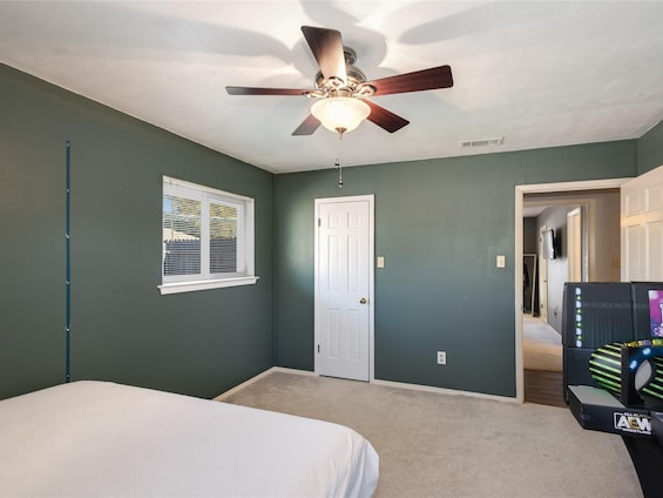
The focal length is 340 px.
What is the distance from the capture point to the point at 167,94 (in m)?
2.13

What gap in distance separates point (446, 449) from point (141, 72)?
10.0ft

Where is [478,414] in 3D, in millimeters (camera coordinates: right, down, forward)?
(1283, 1438, 2876)

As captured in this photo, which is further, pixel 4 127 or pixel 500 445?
pixel 500 445

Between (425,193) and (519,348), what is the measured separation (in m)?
1.74

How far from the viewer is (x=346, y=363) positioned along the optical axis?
3755 mm

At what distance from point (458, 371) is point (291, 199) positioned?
263 cm

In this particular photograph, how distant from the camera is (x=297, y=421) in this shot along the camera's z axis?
1451mm

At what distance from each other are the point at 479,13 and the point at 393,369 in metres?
3.15

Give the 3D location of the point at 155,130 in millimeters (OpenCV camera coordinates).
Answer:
(-1352, -909, 2651)

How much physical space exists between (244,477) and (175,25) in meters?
1.79

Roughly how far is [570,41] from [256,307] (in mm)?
3401

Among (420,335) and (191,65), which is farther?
(420,335)

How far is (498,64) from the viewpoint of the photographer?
171 centimetres

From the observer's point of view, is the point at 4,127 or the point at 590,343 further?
the point at 4,127

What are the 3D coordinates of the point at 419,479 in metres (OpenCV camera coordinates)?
(0.54, 1.41, 2.04)

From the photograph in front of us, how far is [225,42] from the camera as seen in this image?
1597mm

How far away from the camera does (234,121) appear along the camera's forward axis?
8.24 ft

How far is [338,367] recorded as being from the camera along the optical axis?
3.79 m

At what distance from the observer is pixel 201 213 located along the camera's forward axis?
317 centimetres

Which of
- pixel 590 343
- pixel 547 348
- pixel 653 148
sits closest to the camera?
pixel 590 343

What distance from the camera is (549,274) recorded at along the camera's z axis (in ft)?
21.3

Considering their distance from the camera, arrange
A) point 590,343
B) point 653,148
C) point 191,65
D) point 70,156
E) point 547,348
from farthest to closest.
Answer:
point 547,348
point 653,148
point 70,156
point 191,65
point 590,343
